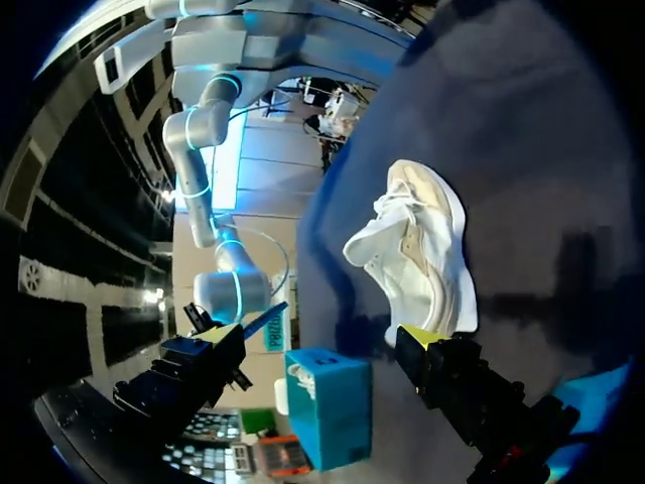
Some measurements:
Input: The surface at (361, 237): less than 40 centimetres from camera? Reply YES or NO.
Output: YES
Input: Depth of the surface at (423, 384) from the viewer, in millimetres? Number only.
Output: 64
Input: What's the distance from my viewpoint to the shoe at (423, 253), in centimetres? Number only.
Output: 21.8
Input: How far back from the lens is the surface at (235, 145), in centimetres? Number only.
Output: 179.4
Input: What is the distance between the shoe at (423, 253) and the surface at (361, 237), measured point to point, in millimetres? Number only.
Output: 74
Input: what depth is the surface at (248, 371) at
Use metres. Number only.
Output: 2.118
